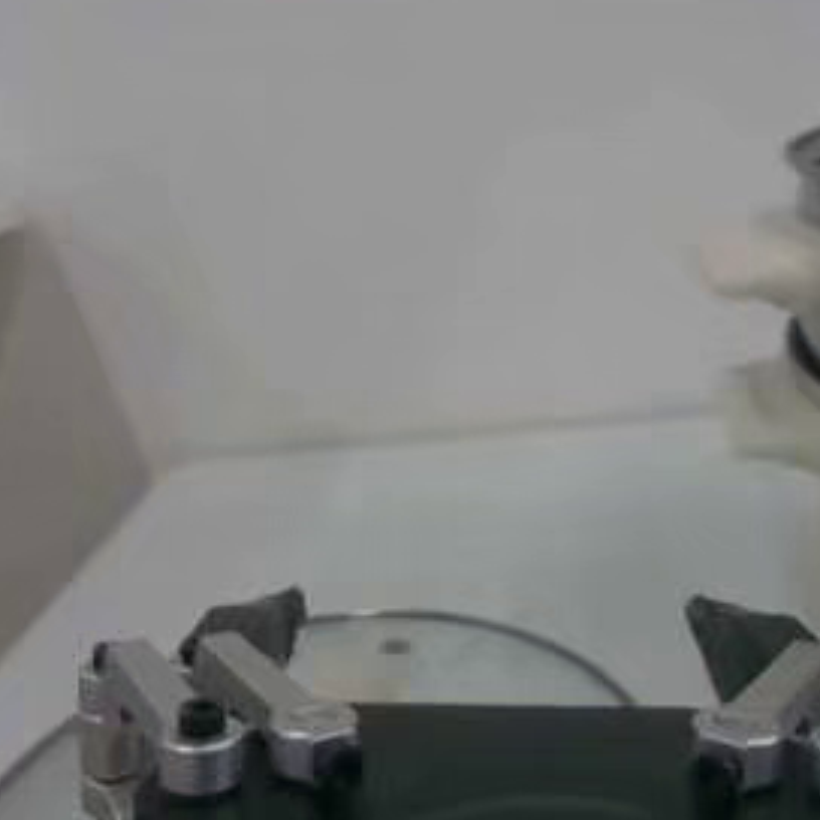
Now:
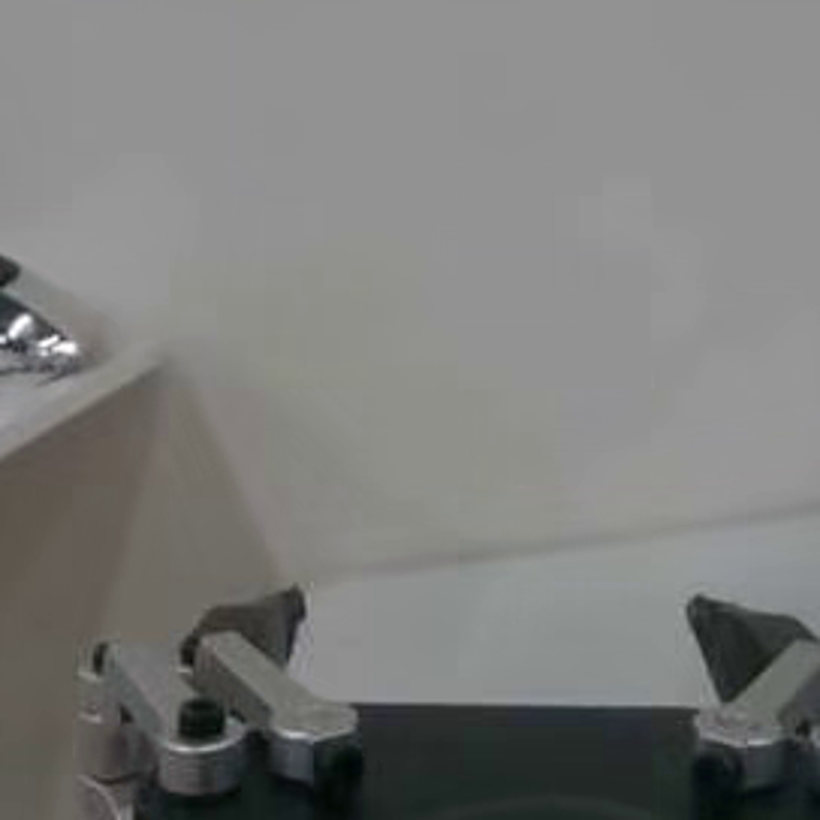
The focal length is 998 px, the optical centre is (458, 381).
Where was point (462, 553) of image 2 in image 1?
[322, 437]
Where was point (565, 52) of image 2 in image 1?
out of view
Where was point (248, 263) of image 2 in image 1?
[117, 126]
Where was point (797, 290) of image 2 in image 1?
[666, 196]
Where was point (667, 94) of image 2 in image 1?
out of view
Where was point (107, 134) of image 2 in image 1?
out of view
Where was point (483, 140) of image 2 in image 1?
[367, 16]
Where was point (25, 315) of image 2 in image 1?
out of view
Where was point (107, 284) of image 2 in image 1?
out of view
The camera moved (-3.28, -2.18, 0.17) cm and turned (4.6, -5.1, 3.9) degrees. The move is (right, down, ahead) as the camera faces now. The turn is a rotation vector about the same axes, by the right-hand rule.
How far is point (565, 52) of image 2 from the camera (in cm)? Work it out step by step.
Same point in image 1: out of view, so can't triangulate
Estimated depth ≈ 65.2 cm
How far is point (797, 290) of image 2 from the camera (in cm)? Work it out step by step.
Same point in image 1: (666, 196)
Lens distortion: small
With the camera's turn undone = (666, 196) rotated by (-4.6, 5.1, -3.9) degrees = (747, 258)
Shift in x = 747 − 797 = -50 px
Pixels from centre = 747 − 458 = 289 px
Depth = (focal length × move right − pixels from centre × move ahead) / shift = (998 × (-3.28) − 289 × 0.17) / (-50) = (-3273.44 − 49.13) / (-50) = -3322.57 / (-50) = 66.5 cm
